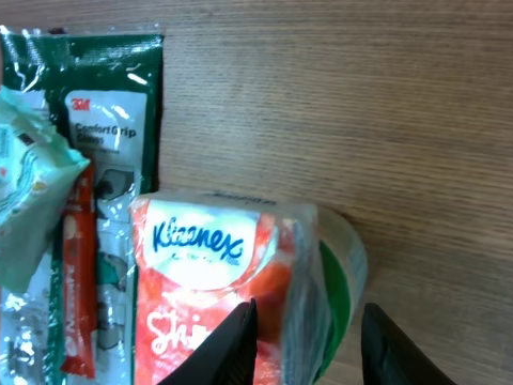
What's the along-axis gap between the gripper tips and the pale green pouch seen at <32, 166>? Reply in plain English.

Approx. 0.11 m.

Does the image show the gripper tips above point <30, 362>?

Yes.

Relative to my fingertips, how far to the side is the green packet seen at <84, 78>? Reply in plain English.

0.16 m to the left, roughly.

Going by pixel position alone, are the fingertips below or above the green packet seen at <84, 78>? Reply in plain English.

In the frame, the fingertips are below the green packet seen at <84, 78>.

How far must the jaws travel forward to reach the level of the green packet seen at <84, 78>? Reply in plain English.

Looks like 0.18 m.

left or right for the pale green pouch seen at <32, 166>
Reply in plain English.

From what I can see, left.

